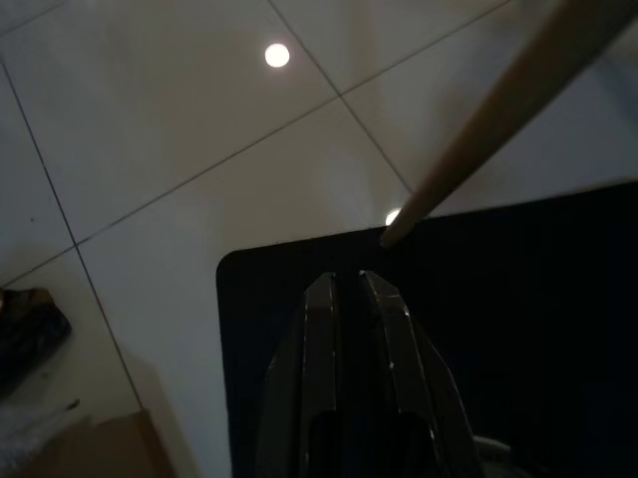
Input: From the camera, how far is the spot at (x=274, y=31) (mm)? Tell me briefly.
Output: Estimated at 825 mm.
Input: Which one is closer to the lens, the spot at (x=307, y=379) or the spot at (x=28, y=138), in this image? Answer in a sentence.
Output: That's the spot at (x=307, y=379).
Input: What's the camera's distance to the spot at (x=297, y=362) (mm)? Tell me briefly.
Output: Roughly 74 mm from the viewpoint.
